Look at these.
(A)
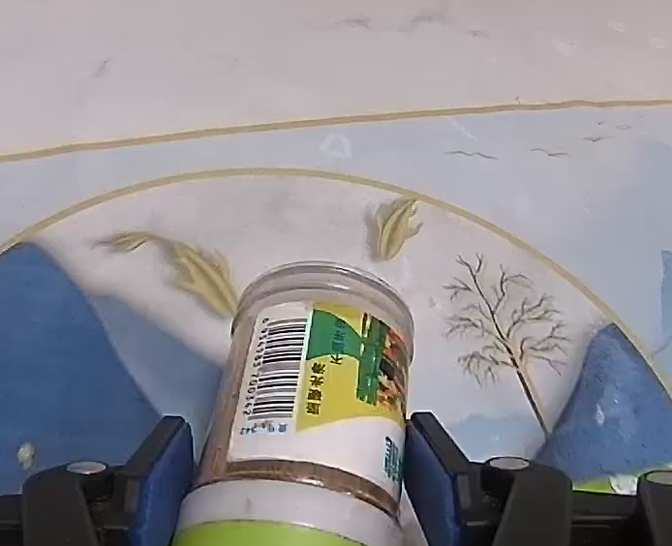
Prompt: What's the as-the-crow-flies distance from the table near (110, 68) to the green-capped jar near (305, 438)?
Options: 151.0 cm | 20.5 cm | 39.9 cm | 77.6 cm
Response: 20.5 cm

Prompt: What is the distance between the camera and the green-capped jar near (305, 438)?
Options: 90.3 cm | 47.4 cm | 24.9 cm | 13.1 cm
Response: 13.1 cm

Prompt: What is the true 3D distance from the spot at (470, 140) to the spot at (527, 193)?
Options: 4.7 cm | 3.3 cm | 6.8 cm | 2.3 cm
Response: 3.3 cm

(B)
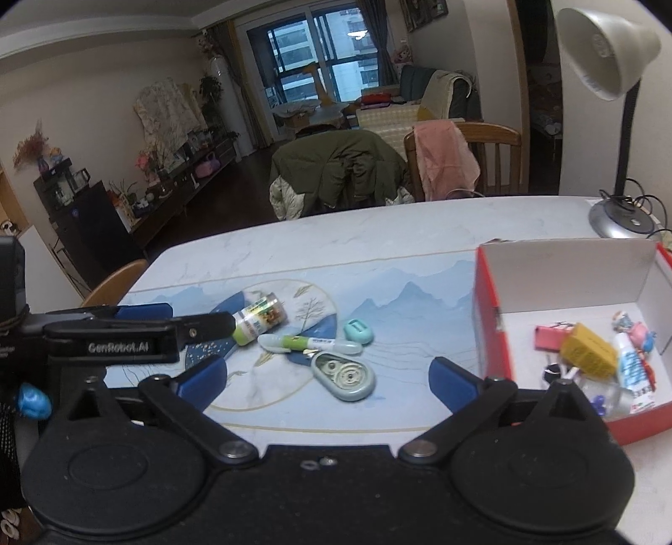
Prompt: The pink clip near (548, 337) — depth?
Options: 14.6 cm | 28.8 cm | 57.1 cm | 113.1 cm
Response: 28.8 cm

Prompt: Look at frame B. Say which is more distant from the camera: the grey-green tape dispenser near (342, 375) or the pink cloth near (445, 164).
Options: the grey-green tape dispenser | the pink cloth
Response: the pink cloth

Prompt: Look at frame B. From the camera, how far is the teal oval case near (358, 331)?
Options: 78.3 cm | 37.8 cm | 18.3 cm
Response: 37.8 cm

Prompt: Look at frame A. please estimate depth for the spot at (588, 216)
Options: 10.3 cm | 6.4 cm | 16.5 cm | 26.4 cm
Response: 26.4 cm

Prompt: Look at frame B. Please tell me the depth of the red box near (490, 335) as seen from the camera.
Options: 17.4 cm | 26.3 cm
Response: 26.3 cm

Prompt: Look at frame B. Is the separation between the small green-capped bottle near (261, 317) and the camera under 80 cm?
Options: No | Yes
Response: Yes

